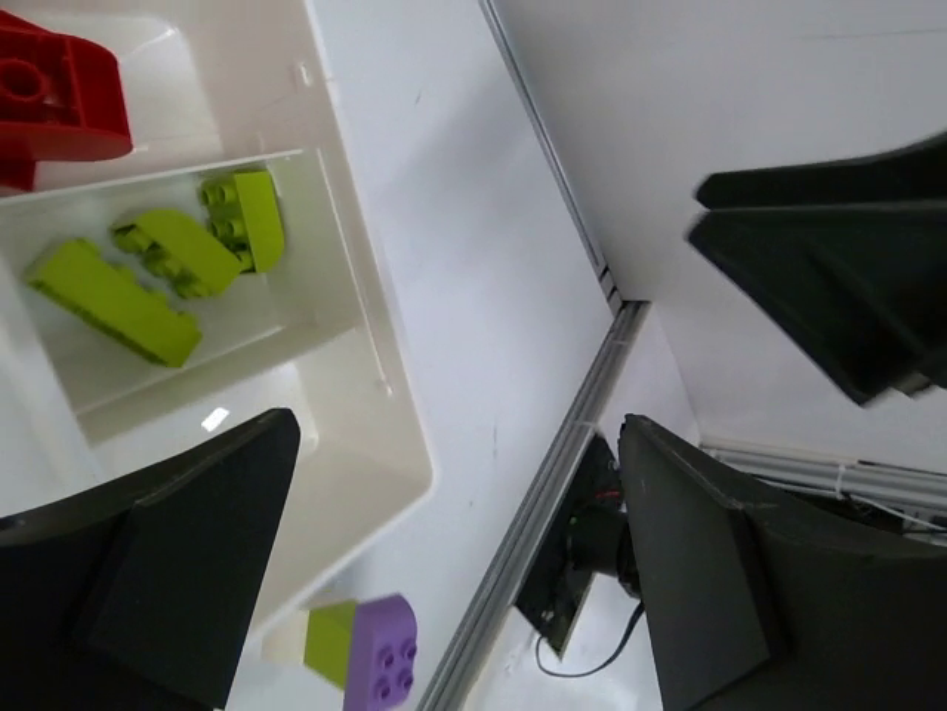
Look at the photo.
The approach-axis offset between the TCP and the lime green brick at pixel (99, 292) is 0.084m.
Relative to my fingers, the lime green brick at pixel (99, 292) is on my left.
